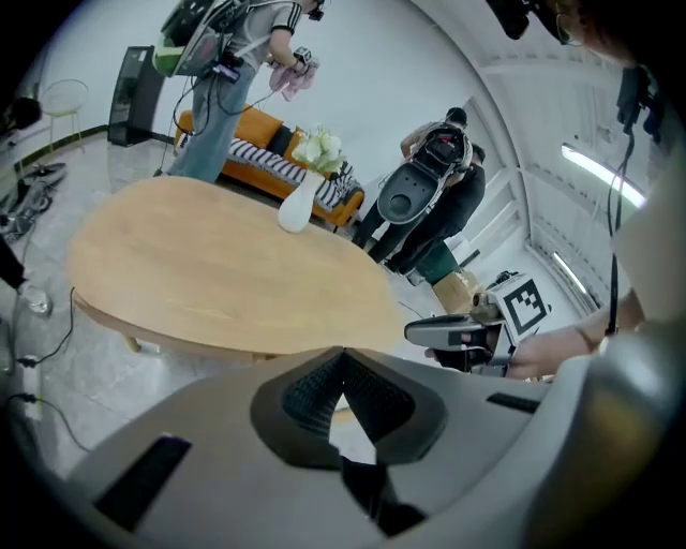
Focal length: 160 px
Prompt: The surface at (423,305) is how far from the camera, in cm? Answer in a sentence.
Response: Measured from the camera, the surface at (423,305) is 190.4 centimeters away.

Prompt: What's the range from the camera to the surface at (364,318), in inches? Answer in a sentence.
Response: The surface at (364,318) appears at a camera distance of 18.1 inches.

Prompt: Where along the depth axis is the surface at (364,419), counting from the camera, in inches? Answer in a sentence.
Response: The range from the camera to the surface at (364,419) is 3.1 inches.

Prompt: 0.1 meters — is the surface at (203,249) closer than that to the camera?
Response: no

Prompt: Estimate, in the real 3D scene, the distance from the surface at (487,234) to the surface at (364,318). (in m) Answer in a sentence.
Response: The vector from the surface at (487,234) to the surface at (364,318) has a length of 4.598 meters.

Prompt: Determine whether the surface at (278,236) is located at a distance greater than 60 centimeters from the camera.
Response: no

